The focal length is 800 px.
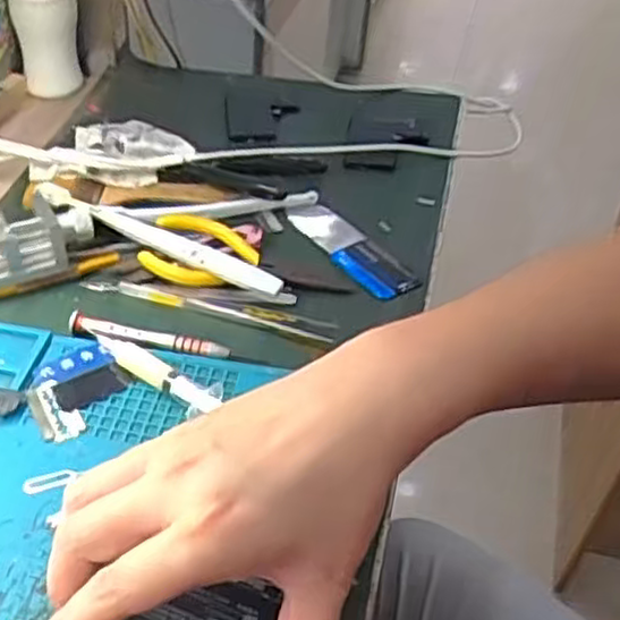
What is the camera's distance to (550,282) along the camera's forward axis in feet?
1.196

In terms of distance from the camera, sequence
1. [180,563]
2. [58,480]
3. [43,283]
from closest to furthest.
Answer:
[180,563], [58,480], [43,283]

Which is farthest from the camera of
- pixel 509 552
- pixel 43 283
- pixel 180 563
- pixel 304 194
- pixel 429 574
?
pixel 509 552

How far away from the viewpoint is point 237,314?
0.470m

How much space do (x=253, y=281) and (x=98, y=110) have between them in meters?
0.267

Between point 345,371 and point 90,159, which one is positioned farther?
point 90,159

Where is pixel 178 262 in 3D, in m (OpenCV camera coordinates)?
(-0.082, -0.029, 0.494)

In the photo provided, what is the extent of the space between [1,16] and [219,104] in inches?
7.49

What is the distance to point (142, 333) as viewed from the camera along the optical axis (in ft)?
1.458

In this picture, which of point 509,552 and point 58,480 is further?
point 509,552

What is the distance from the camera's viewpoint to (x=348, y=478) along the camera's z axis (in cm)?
28.8

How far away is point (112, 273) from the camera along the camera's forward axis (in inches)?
19.48

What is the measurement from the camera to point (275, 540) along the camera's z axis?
0.899 feet

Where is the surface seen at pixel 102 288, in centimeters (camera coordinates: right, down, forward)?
(-12.9, -1.4, 48.9)

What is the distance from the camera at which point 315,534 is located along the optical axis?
28.1 centimetres

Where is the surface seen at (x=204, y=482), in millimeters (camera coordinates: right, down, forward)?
(-37, 61, 277)

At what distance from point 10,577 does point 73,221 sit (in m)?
0.237

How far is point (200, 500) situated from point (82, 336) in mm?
203

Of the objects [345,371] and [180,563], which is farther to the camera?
[345,371]

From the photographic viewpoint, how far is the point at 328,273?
19.77 inches

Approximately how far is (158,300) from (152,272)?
0.070ft

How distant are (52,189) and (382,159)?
0.235 meters

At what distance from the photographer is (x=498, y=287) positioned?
369mm
